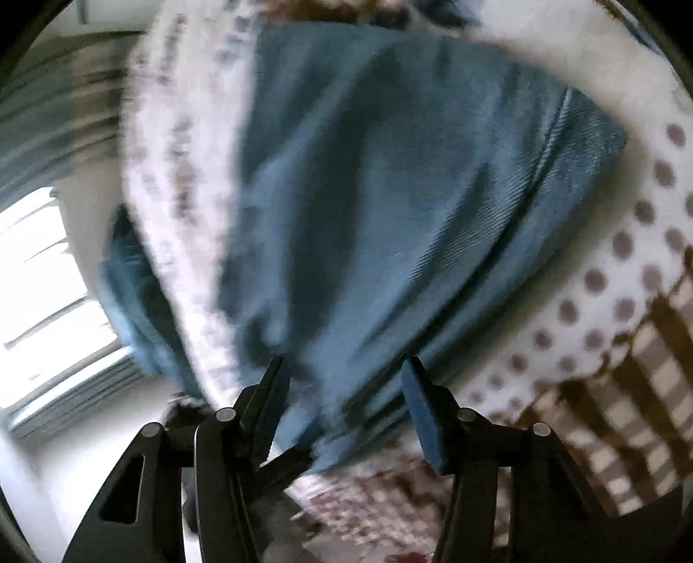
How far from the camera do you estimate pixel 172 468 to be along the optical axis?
56 mm

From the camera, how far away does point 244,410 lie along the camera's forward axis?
88 millimetres

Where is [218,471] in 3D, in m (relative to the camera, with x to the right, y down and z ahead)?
(-0.032, 0.045, 0.051)

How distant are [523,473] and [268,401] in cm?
9.4

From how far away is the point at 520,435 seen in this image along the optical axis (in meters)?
0.062

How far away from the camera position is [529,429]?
0.062 metres

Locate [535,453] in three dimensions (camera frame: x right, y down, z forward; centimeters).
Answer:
(5.4, 4.5, 5.1)

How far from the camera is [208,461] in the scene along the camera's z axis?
5.4cm

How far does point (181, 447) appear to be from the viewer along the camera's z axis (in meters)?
0.063

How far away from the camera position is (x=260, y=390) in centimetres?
9.8

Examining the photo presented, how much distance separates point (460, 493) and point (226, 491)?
0.179ft

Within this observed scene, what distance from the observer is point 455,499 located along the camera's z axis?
44mm

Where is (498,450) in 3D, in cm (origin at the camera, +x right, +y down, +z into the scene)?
(4.4, 4.5, 5.7)

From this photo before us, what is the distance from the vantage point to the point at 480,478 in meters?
0.048
